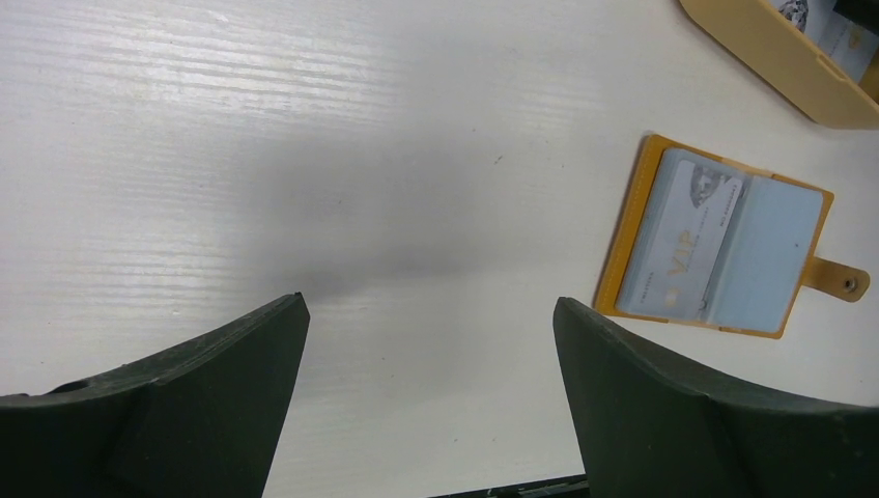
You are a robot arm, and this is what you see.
From the camera's view, the hand is located, with respect to the card holder at [712, 261], on the left.
Compared with the jaws, the pale VIP credit card is further to the right in the image.
